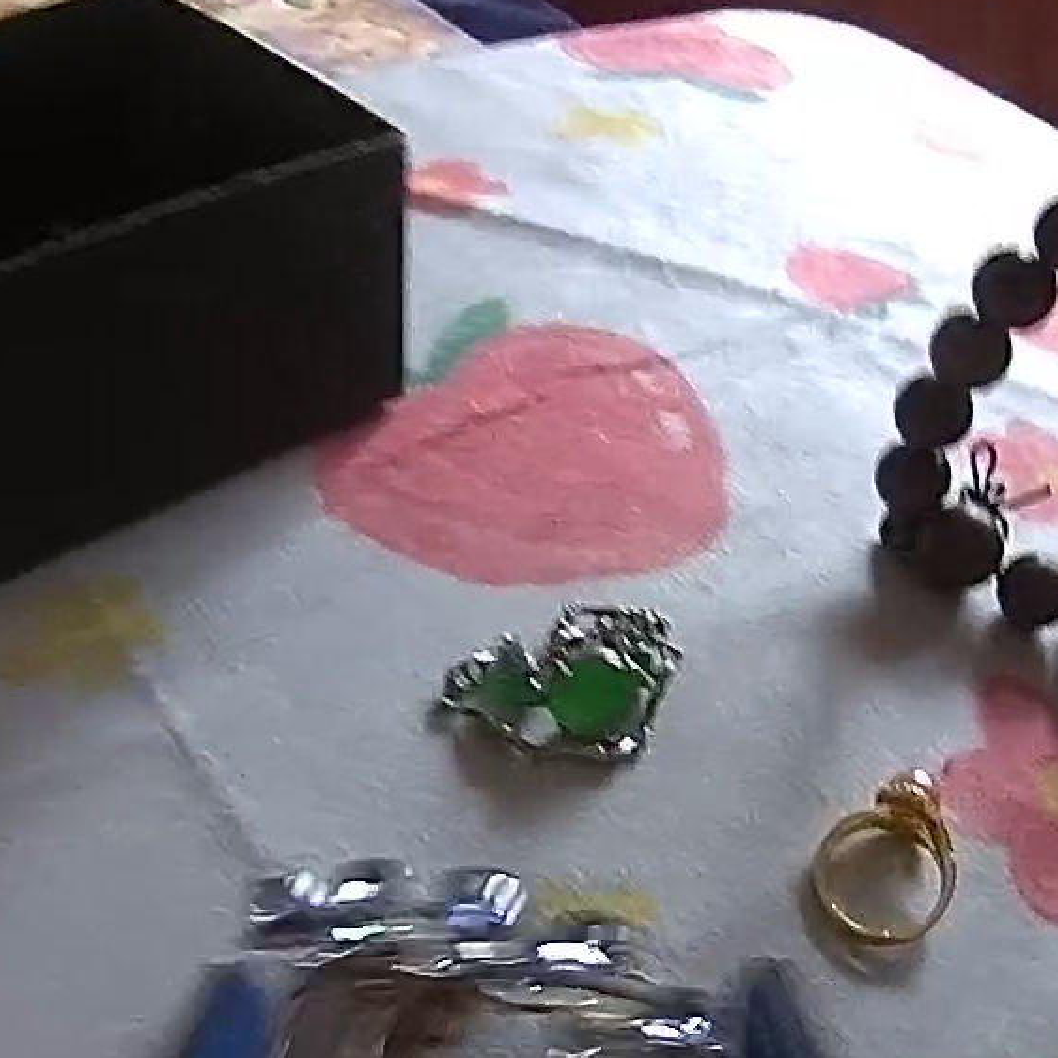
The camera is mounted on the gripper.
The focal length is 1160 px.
object width the green stone brooch: 1.3 inches
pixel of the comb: Not in this picture
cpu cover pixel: Cpu cover not found
